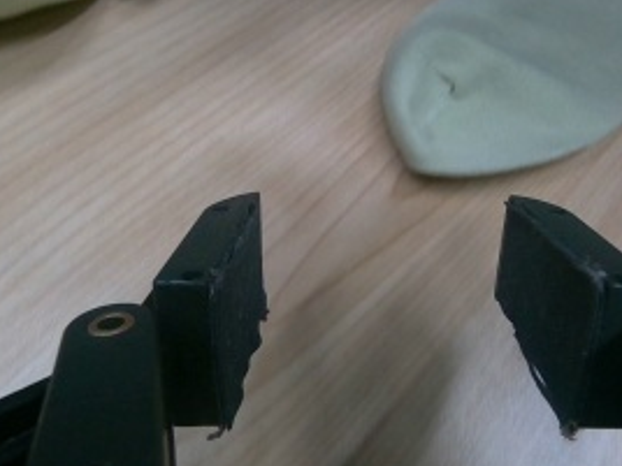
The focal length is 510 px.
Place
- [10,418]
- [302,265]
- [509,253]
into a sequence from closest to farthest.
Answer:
[10,418] < [509,253] < [302,265]

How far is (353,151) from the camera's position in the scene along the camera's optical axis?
14.6 cm

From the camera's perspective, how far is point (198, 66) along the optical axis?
162mm

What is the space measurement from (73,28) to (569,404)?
7.01 inches

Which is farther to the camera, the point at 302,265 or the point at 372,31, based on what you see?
the point at 372,31

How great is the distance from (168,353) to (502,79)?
0.457 ft

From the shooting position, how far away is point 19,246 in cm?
12.8

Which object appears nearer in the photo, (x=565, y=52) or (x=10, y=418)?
(x=10, y=418)

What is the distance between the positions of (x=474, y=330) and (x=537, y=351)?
3.5 centimetres

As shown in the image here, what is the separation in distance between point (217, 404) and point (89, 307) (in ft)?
0.198

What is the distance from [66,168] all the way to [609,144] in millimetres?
160

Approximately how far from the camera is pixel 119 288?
12.4cm

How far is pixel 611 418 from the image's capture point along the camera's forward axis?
74 mm

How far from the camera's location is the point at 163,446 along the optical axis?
0.051m

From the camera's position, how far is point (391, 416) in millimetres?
110

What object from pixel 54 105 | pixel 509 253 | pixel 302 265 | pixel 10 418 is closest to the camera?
pixel 10 418

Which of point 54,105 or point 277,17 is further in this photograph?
point 277,17

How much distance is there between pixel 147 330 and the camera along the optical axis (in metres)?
0.067

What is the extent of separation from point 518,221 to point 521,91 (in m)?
0.087

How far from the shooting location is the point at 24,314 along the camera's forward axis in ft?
0.393

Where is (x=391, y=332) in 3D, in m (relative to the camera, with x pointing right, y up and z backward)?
(0.019, -0.024, -0.119)

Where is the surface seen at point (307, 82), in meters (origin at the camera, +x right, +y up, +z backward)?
(-0.001, 0.048, -0.160)

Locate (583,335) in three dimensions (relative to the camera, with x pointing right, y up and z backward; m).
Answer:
(0.040, -0.015, -0.072)
